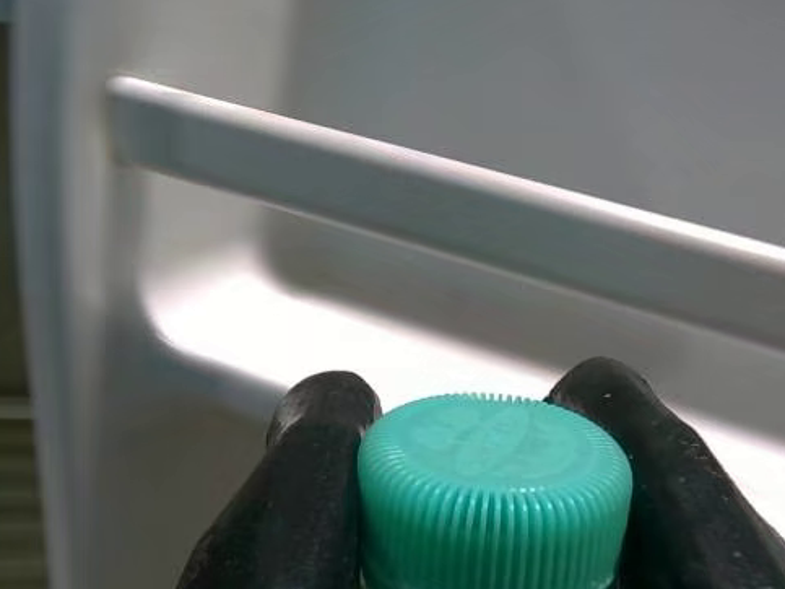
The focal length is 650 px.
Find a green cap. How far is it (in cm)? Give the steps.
Location: (493, 506)
Opposite edges: (361, 527), (624, 527)
Size in pixels = 624 - 361 = 263 px
Actual size: about 2.7 cm
Distance = focal length * actual size / size in pixels = 650 * 2.7 / 263 = 6.7 cm
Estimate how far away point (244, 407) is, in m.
0.142
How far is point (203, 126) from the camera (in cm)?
12.3
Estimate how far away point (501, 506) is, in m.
0.061
